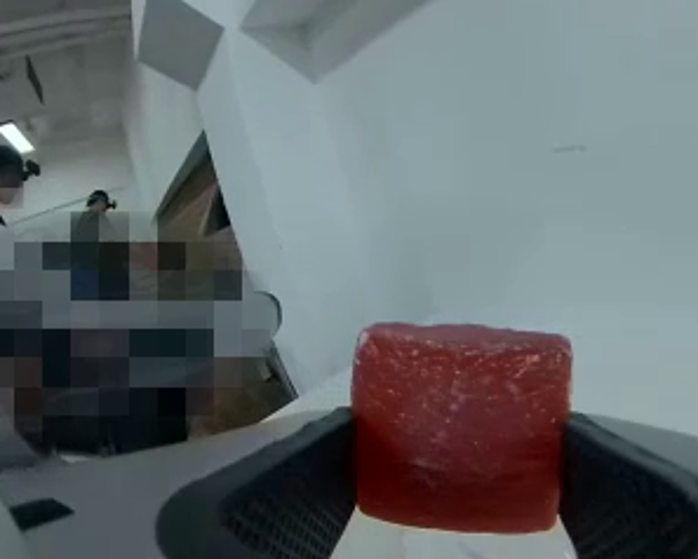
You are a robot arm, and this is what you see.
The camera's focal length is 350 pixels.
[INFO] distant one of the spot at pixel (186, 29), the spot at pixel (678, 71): the spot at pixel (186, 29)
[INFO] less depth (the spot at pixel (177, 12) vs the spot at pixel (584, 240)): the spot at pixel (584, 240)
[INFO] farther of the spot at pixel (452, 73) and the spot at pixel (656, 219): the spot at pixel (452, 73)
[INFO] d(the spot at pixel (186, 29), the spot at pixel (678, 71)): 0.981 m
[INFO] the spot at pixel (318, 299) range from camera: 0.871 m
